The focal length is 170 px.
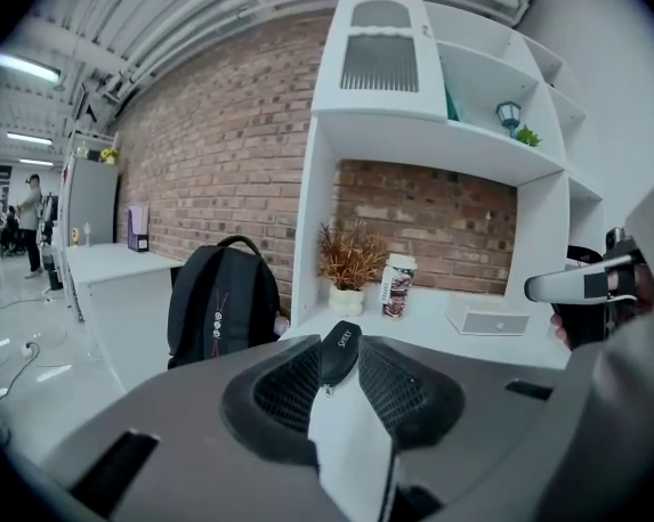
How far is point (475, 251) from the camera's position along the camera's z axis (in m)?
0.54

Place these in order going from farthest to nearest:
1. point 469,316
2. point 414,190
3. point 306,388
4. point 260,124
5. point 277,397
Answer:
1. point 260,124
2. point 414,190
3. point 469,316
4. point 306,388
5. point 277,397

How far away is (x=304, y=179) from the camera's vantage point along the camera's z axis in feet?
1.14

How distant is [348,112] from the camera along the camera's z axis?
29.6 cm

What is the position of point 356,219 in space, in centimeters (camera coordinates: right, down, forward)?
(11.1, -15.6, 62.6)

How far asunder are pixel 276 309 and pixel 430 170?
72.2 centimetres

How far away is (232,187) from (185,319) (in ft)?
2.00

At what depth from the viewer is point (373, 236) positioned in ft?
2.04

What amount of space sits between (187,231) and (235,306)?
0.76 m

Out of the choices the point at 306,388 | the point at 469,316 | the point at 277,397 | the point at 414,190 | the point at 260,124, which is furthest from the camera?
the point at 260,124

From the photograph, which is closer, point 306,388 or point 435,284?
point 306,388

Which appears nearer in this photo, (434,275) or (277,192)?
(434,275)

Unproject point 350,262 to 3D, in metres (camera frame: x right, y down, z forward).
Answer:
(0.060, 0.004, 0.426)

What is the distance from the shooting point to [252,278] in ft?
1.37

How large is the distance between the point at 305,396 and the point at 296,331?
1.001 ft

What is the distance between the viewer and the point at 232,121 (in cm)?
68.1

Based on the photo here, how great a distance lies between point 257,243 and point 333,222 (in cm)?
35.2

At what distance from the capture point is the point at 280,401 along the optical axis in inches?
2.91

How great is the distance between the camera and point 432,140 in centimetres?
33.1

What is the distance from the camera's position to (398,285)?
447 mm

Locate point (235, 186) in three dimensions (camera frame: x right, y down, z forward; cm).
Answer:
(-43.4, -34.7, 72.3)

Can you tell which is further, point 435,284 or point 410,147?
point 435,284

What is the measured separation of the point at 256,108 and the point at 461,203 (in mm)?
1027
